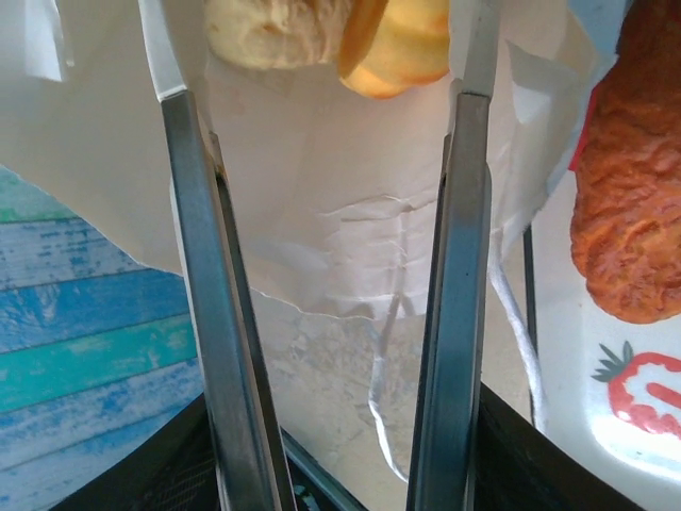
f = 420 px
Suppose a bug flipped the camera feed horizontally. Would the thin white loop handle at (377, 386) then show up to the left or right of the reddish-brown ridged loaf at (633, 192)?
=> Right
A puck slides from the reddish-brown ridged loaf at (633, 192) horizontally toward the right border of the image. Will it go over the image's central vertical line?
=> No
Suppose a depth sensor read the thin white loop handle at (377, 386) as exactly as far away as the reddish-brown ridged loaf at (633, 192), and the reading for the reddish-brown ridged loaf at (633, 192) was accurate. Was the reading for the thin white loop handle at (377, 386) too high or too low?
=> Too low
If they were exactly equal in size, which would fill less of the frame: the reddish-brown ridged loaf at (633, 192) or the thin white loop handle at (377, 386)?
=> The thin white loop handle
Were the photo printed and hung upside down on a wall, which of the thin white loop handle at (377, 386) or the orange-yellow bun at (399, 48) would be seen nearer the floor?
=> The orange-yellow bun
